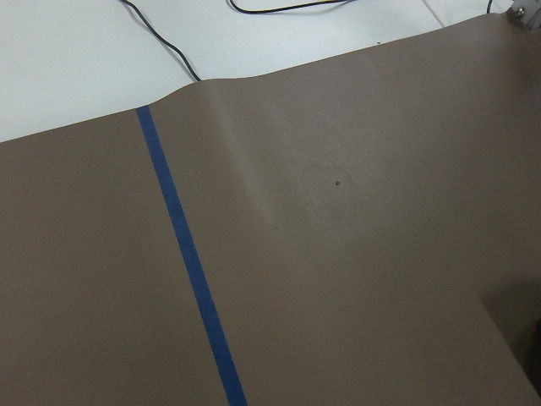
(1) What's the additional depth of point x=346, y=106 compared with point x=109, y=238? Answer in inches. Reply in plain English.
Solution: Point x=346, y=106 is farther by 2.4 inches.
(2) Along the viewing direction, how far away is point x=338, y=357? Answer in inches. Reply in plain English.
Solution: I'd say 9.8 inches.
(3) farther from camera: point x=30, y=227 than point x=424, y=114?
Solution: no
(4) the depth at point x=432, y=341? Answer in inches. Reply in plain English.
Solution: It's roughly 10.1 inches from the lens.
